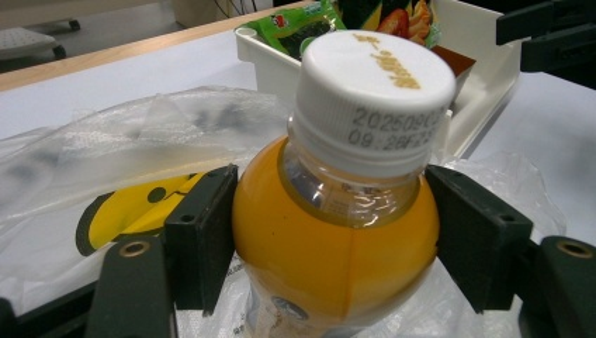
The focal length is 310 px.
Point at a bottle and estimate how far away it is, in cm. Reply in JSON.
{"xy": [336, 217], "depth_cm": 6.6}
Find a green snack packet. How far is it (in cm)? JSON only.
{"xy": [293, 26], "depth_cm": 29.7}
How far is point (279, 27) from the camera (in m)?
0.29
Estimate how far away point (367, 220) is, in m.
0.07
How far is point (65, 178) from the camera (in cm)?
14.7
